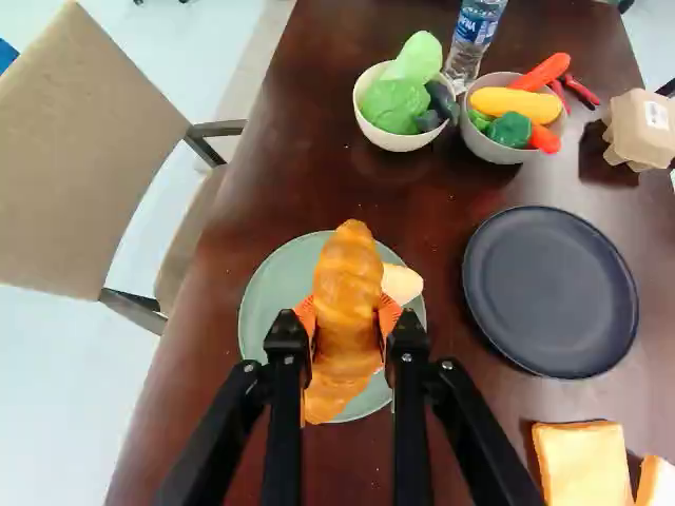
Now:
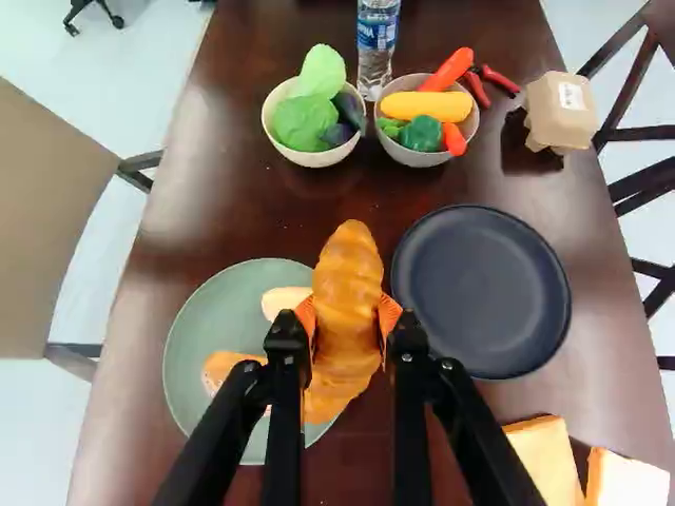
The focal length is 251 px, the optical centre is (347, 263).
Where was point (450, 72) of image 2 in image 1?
[543, 74]
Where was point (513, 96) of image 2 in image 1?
[592, 108]
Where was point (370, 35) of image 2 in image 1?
[471, 29]
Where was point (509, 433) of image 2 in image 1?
[570, 432]
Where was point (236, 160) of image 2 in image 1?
[316, 136]
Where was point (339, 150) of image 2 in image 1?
[422, 136]
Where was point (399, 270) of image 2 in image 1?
[471, 262]
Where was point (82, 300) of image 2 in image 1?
[121, 259]
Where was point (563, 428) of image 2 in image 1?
[619, 433]
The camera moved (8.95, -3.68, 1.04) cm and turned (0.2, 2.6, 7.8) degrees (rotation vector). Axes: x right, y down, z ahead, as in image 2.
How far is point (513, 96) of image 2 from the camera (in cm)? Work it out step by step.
In image 1: (592, 108)
Lens distortion: too large to triangulate
Depth by eye ≈ 49.0 cm
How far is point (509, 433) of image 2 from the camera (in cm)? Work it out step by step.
In image 1: (570, 432)
Lens distortion: too large to triangulate
Depth by eye ≈ 30.1 cm
